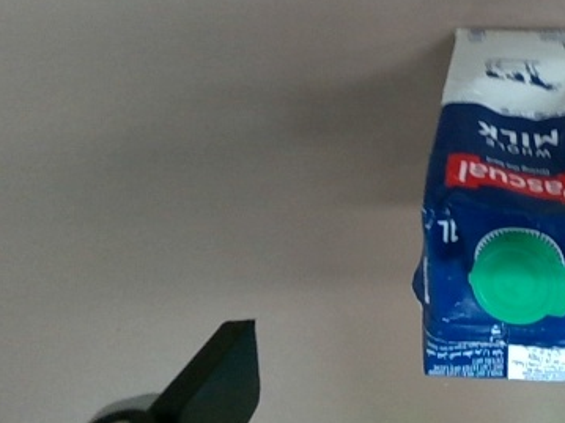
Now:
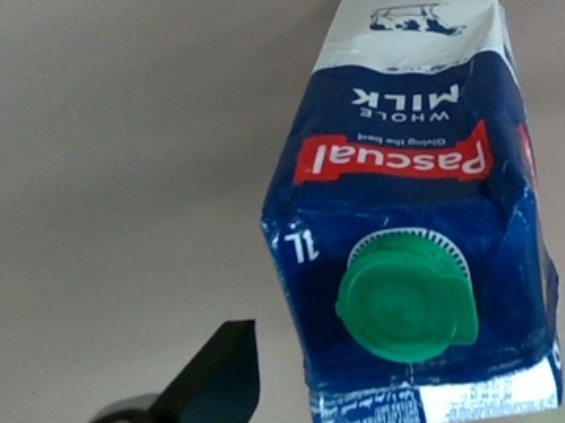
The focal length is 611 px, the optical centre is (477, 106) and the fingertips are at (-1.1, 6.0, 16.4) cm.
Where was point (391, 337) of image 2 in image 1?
[503, 303]
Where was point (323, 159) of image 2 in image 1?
[465, 171]
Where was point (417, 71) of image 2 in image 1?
[524, 116]
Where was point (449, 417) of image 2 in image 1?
[525, 375]
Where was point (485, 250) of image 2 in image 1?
out of view
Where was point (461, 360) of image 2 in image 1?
[546, 331]
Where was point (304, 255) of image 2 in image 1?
[448, 237]
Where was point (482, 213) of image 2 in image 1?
out of view
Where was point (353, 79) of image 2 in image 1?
[477, 114]
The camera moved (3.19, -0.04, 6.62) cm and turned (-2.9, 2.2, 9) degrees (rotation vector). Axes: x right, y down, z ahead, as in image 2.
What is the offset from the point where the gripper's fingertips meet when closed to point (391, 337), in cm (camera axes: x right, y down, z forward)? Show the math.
Same point in image 1: (503, 303)
Lens distortion: small
Corrected for the turn = (503, 303) rotated by (2.9, -2.2, -9) degrees = (507, 265)
Parallax in x = 507 - 391 = 116 px
Pixels from centre = 507 - 477 = 30 px
Depth = (focal length * move right - pixels from centre * move ahead) / parallax = (611 * 3.19 - 30 * 6.62) / 116 = (1949.09 - 198.6) / 116 = 1750.49 / 116 = 15.1 cm
Right of the camera = (x - centre x) * depth / focal length = (391 - 477) * 15.1 / 611 = -2.1 cm
Down from the camera = (y - centre y) * depth / focal length = (337 - 106) * 15.1 / 611 = 5.7 cm
Offset = (right, down, depth) - fingertips = (-2.1, 5.7, 15.1) - (-1.1, 6.0, 16.4) = (-1.0, -0.3, -1.3) cm
Is that point where the fingertips would close? yes
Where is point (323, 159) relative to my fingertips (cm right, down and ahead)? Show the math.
Same point in image 1: (465, 171)
Lens distortion: small
Corrected for the turn = (465, 171) rotated by (2.9, -2.2, -9) degrees = (450, 143)
Parallax in x = 450 - 323 = 127 px
Pixels from centre = 450 - 477 = -27 px
Depth = (focal length * move right - pixels from centre * move ahead) / parallax = (611 * 3.19 - (-27) * 6.62) / 127 = (1949.09 - (-178.74)) / 127 = 2127.83 / 127 = 16.8 cm
Right of the camera = (x - centre x) * depth / focal length = (323 - 477) * 16.8 / 611 = -4.2 cm
Down from the camera = (y - centre y) * depth / focal length = (159 - 106) * 16.8 / 611 = 1.5 cm
Offset = (right, down, depth) - fingertips = (-4.2, 1.5, 16.8) - (-1.1, 6.0, 16.4) = (-3.1, -4.5, 0.4) cm
Is that point where the fingertips would close? no
